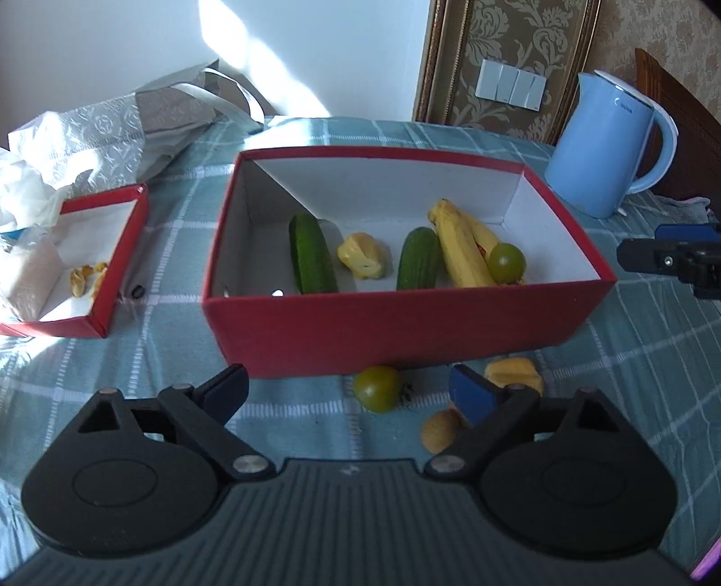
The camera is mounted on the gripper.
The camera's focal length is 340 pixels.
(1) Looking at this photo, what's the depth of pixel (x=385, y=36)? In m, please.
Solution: approximately 0.560 m
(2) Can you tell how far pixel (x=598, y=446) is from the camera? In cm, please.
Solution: approximately 5.3 cm
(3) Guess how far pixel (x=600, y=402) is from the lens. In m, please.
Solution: approximately 0.070 m
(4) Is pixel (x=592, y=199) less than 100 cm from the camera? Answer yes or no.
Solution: yes
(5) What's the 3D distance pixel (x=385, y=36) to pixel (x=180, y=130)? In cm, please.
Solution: approximately 45.6 cm
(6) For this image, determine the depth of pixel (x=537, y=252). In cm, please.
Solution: approximately 32.3 cm
